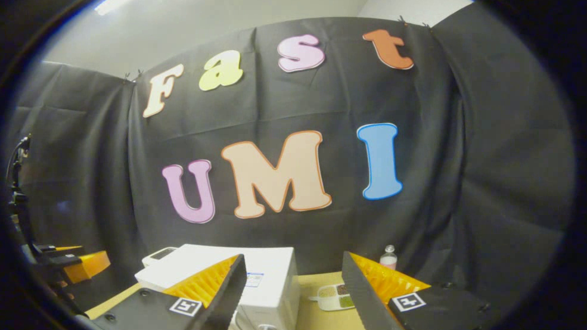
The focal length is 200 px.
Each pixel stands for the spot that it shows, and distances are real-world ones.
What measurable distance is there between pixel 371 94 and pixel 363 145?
0.725 feet

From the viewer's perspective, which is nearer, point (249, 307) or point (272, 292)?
point (249, 307)

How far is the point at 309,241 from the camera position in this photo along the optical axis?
2.099ft

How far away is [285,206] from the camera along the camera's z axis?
64.4 centimetres

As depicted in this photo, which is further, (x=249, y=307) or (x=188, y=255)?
(x=188, y=255)

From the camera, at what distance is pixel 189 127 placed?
0.679m

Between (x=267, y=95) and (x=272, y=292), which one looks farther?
(x=267, y=95)

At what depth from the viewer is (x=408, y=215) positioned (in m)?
0.598

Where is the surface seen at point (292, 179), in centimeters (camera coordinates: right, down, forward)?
(-0.2, 5.5, 63.9)

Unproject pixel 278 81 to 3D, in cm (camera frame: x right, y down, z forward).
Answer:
(-5.6, -35.1, 64.2)

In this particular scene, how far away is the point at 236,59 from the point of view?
65.9cm

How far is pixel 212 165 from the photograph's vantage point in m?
0.669

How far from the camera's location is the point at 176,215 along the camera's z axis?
0.695 meters

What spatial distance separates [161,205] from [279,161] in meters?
0.596

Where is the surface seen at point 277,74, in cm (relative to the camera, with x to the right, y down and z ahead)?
(-5.9, -38.8, 64.2)

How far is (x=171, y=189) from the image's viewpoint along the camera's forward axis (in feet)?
2.279

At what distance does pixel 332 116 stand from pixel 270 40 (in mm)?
478

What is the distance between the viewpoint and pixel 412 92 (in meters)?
0.592

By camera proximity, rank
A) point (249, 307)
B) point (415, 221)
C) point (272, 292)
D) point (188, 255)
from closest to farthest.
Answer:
point (249, 307)
point (272, 292)
point (188, 255)
point (415, 221)

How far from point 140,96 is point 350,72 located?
3.364ft

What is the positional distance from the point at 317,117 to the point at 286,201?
34.2 cm

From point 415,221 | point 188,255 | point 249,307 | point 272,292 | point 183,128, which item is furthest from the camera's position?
point 183,128

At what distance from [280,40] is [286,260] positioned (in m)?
0.894
